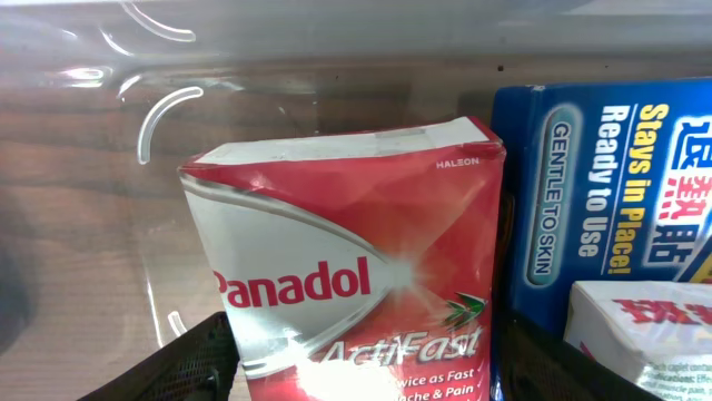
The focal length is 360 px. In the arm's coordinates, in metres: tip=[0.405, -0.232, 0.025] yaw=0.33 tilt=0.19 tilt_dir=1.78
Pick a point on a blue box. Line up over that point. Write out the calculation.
Blue box: at (609, 143)
Where the gripper would land: (355, 328)
Offset right in the picture ≈ 0.057 m
Offset up in the picture ≈ 0.049 m
Picture right, in the arm's axes = (cos(yaw), sin(yaw)) = (cos(0.33), sin(0.33)) = (0.946, 0.324)
Picture up, in the arm's axes = (-sin(yaw), cos(yaw)) = (-0.324, 0.946)
Move = offset right × picture right + offset up × picture up = 0.057 × (0.946, 0.324) + 0.049 × (-0.324, 0.946) = (0.038, 0.065) m
Goal = tip + move = (0.405, -0.232) + (0.038, 0.065) = (0.443, -0.167) m
Length of the move = √(0.038² + 0.065²) = 0.075 m
Lined up to begin with (within 0.02 m)? 0.075 ≥ 0.02, so no
